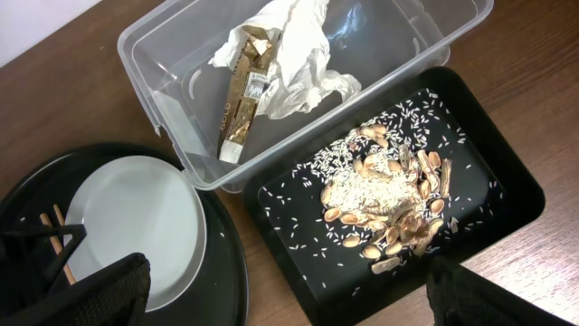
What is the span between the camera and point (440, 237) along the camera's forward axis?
329 millimetres

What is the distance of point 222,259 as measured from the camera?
35.6 centimetres

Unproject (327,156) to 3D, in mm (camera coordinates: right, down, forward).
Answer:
(49, -8, 354)

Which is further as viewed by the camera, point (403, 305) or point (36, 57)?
point (36, 57)

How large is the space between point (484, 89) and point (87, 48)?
1.741 feet

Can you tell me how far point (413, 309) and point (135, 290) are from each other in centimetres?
33.1

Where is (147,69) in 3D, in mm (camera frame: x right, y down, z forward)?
(-151, -100, 314)

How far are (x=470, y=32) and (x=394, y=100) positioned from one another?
0.129 metres

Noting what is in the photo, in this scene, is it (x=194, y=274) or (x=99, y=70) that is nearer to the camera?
(x=194, y=274)

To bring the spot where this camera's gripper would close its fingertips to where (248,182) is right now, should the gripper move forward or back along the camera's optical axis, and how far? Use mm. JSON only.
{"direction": "forward", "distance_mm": 255}

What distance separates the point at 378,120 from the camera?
1.155 feet

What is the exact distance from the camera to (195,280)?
1.170 ft

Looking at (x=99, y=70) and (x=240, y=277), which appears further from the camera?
(x=99, y=70)

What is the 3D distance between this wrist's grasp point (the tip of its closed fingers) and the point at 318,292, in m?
0.274

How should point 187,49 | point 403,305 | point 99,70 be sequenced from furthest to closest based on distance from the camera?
point 99,70 > point 187,49 > point 403,305

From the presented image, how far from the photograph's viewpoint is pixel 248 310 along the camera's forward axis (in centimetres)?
33.1

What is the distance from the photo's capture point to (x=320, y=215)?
348 mm

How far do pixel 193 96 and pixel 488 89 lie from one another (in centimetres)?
36.2

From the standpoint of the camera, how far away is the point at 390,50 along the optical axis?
362mm

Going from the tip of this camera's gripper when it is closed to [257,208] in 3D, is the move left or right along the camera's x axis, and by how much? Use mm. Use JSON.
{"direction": "left", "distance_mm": 36}

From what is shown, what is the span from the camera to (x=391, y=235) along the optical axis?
1.093 feet

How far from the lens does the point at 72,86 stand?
0.412 m

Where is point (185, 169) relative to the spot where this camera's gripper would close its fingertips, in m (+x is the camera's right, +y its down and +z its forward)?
(-0.091, -0.028, 0.169)

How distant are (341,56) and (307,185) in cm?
16.6

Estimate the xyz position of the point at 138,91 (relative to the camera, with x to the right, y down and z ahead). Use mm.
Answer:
(-143, -68, 281)

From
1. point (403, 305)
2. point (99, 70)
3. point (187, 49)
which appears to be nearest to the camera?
point (403, 305)

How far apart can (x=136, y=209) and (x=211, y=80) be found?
192 millimetres
